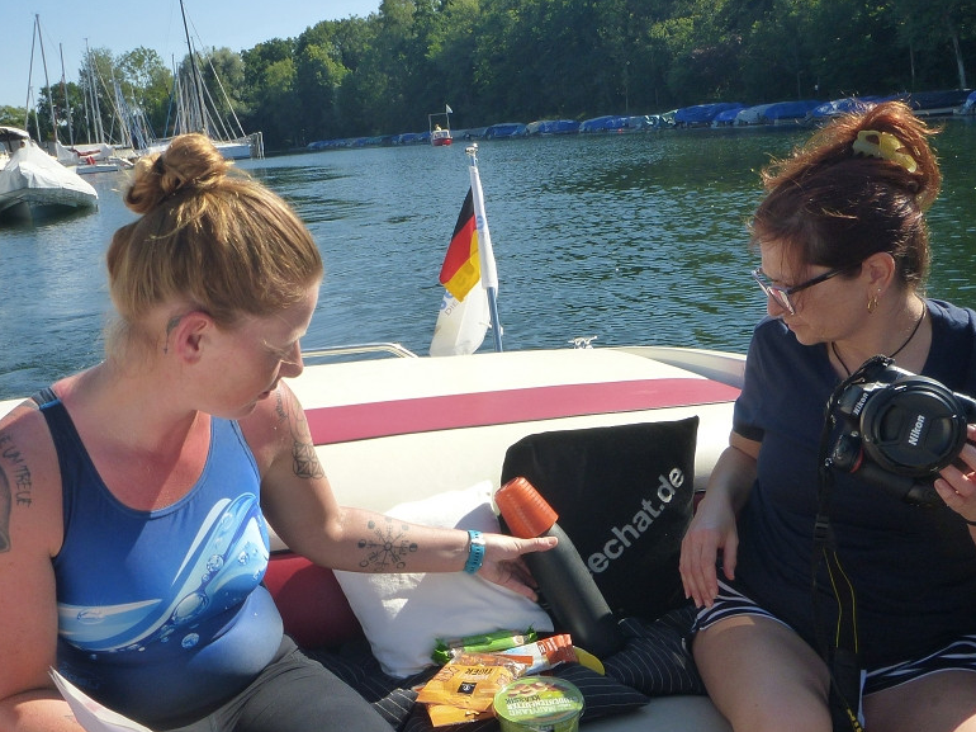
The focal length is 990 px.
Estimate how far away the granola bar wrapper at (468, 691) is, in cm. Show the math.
Opposite edges: (416, 700), (520, 671)
Actual span: about 21.9 cm
Apparent span = sqrt((520 - 416)^2 + (700 - 671)^2) = 108 px
Distance from the camera = focal length * actual span / apparent span = 990 * 21.9 / 108 = 200.8 cm
